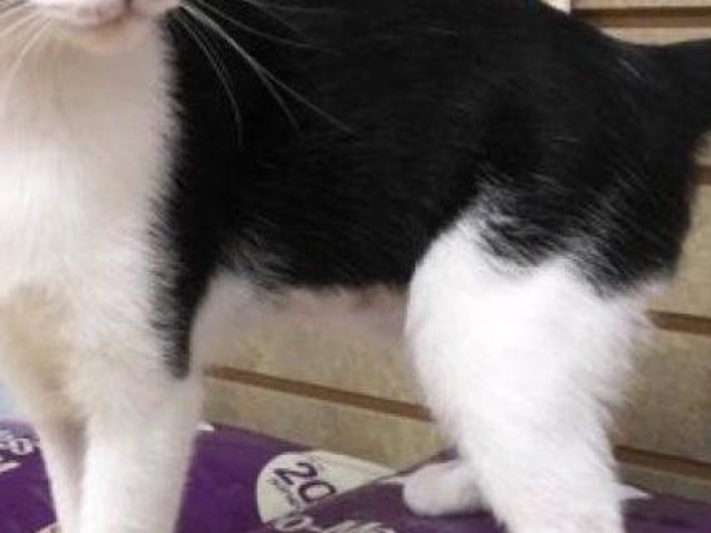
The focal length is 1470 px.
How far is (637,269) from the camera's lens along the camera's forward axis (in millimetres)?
914

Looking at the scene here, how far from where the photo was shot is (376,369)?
4.66 ft

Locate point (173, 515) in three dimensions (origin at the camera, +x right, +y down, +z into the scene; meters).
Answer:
(-0.12, 0.16, 0.96)

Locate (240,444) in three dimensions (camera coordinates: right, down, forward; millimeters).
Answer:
(-107, 164, 1364)

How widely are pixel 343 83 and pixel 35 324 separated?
25 centimetres

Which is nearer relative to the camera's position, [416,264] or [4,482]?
[416,264]

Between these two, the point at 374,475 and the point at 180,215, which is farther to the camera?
the point at 374,475

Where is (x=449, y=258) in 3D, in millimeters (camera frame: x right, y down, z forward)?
(58, -5, 911)

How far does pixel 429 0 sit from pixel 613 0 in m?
0.27

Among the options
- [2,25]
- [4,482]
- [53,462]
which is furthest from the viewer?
[4,482]

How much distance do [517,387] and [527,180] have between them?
0.43 feet

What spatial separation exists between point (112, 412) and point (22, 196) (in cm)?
14

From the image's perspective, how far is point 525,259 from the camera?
889 millimetres

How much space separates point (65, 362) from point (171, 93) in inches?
7.0

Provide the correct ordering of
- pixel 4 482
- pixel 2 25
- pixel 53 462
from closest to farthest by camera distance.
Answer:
pixel 2 25 → pixel 53 462 → pixel 4 482

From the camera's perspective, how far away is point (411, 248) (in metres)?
0.94

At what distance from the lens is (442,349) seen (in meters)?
0.90

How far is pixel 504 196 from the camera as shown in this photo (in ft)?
2.96

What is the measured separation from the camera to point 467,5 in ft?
3.11

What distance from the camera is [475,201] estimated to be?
0.91 meters

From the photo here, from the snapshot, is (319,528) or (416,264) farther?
(319,528)

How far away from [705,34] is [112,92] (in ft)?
1.57

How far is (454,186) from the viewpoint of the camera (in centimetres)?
92
